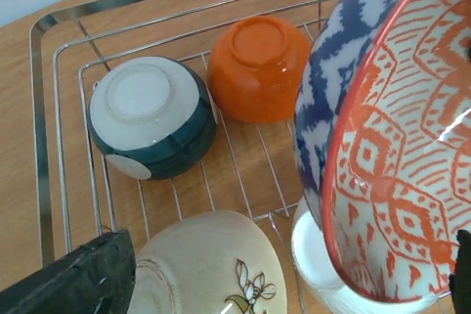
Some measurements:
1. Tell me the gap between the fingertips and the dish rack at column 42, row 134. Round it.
Distance from the claw tips to the dish rack at column 42, row 134 is estimated at 27 cm.
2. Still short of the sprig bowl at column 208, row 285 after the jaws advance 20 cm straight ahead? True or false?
False
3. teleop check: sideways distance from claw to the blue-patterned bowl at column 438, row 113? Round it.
The left/right gap between the gripper fingers and the blue-patterned bowl at column 438, row 113 measures 6 cm to the right.
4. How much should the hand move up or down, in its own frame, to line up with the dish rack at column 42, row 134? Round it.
The TCP, moving up or down in the gripper's own frame to center on the dish rack at column 42, row 134, needs to go 6 cm down.
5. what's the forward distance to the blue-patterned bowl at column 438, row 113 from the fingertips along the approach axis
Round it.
The axial distance from the jaws to the blue-patterned bowl at column 438, row 113 is 7 cm.
